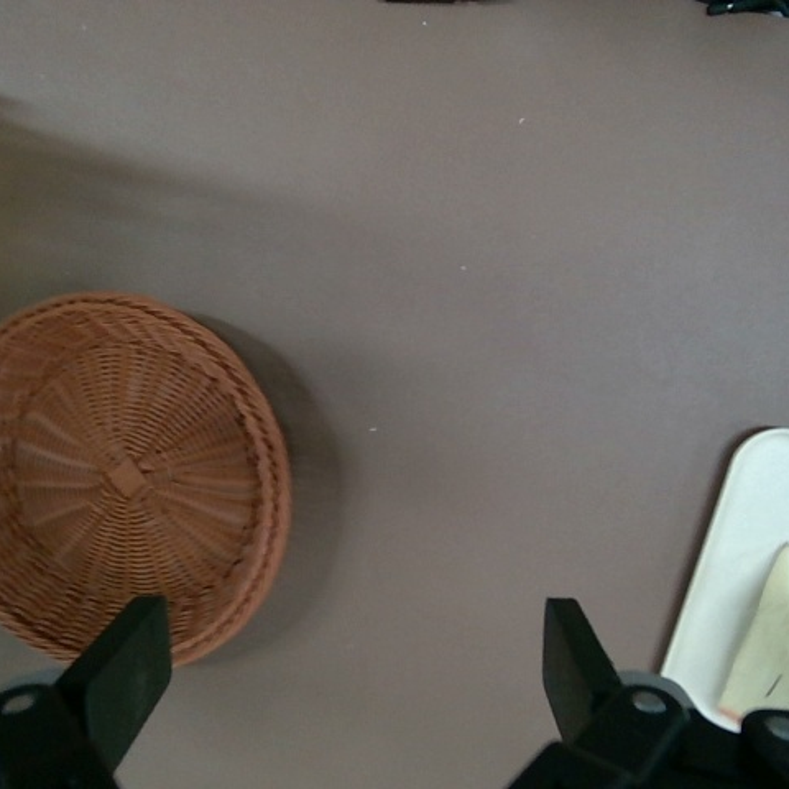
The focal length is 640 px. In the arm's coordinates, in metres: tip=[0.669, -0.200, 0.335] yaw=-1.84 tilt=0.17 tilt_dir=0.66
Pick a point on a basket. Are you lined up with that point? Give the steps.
Basket: pixel (110, 461)
Spot straight below the gripper: (451, 443)
Error right in the picture ~ -0.274 m
Error up in the picture ~ -0.012 m
Picture right, in the arm's axes = (cos(yaw), sin(yaw)) = (cos(-1.84), sin(-1.84)) = (-0.266, -0.964)
Picture up, in the arm's axes = (-sin(yaw), cos(yaw)) = (0.964, -0.266)
Move = error right * picture right + error up * picture up = -0.274 * (-0.266, -0.964) + (-0.012) * (0.964, -0.266) = (0.061, 0.267) m
Goal = tip + move = (0.669, -0.200) + (0.061, 0.267) = (0.730, 0.067) m
Distance to move = sqrt(0.061**2 + 0.267**2) = 0.274 m
Lined up (within 0.02 m)? 0.274 >= 0.02, so no
